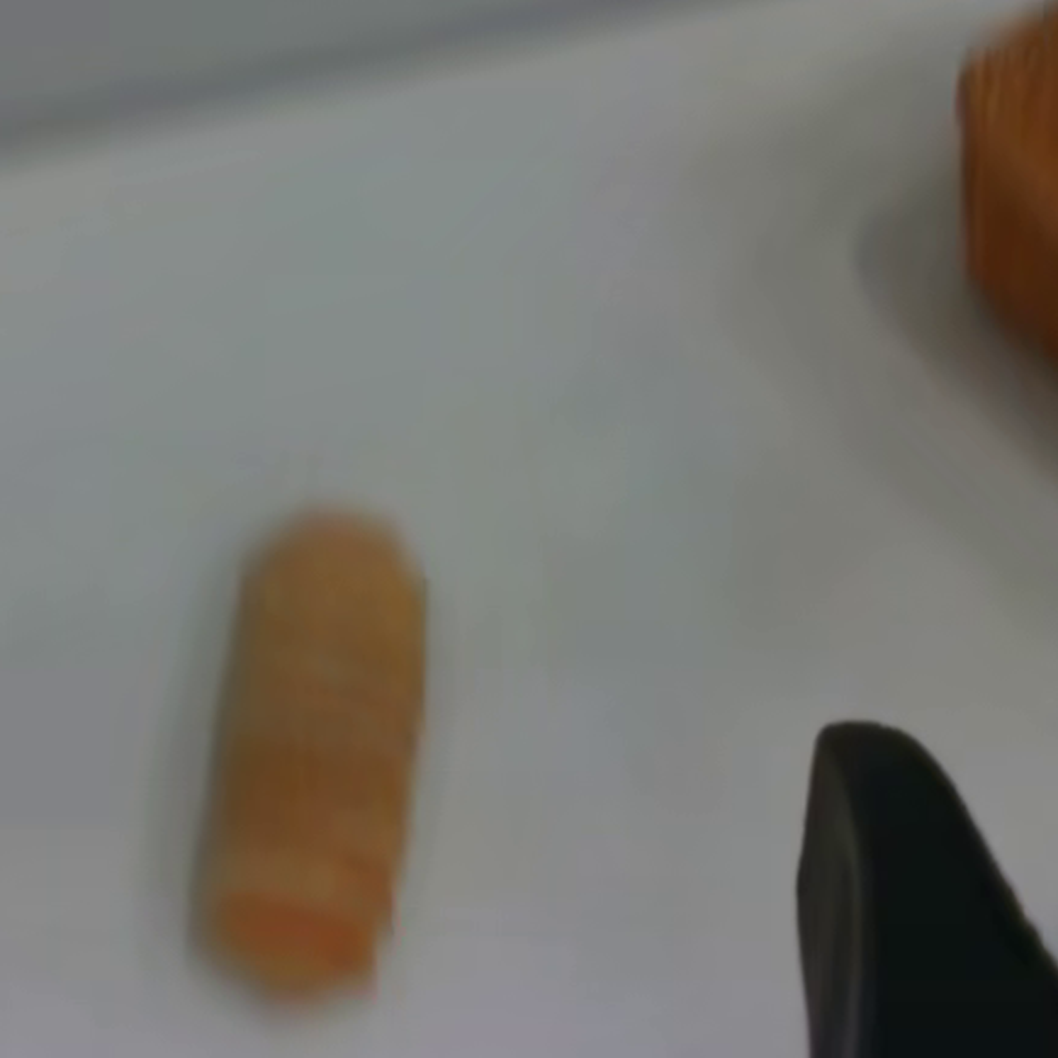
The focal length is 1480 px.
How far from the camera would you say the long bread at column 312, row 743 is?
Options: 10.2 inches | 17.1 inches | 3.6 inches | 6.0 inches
17.1 inches

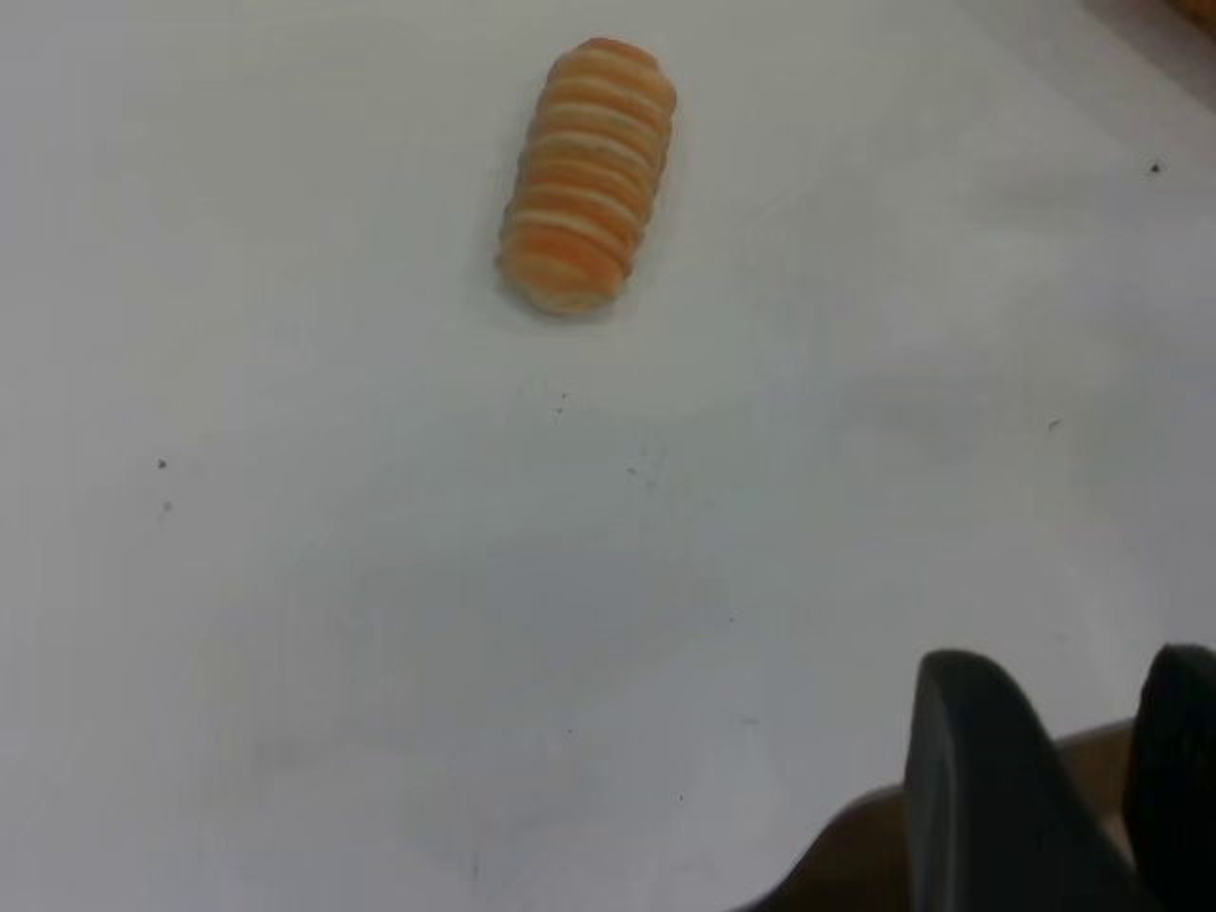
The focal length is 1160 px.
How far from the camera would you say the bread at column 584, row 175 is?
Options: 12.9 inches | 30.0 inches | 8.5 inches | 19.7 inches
19.7 inches

